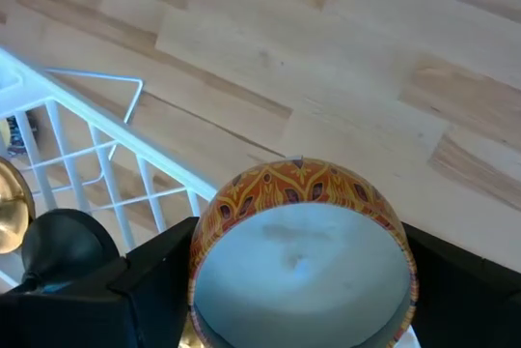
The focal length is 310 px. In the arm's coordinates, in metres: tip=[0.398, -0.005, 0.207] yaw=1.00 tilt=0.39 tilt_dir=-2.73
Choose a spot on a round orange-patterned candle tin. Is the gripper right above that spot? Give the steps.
Round orange-patterned candle tin: pixel (301, 256)
Where the gripper would land: (294, 231)
Gap right in the picture: about 0.008 m
Gap up in the picture: about 0.000 m
Picture right, in the arm's axes = (cos(yaw), sin(yaw)) = (cos(1.00), sin(1.00)) = (0.540, 0.841)
Picture up, in the arm's axes = (-sin(yaw), cos(yaw)) = (-0.841, 0.540)
Move = gap right * picture right + gap up * picture up = 0.008 * (0.540, 0.841) + 0.000 * (-0.841, 0.540) = (0.004, 0.007) m
Target = tip + move = (0.398, -0.005) + (0.004, 0.007) = (0.402, 0.002) m
Distance to move = sqrt(0.004^2 + 0.007^2) = 0.008 m
Lined up (within 0.02 m)? 0.008 < 0.02, so yes
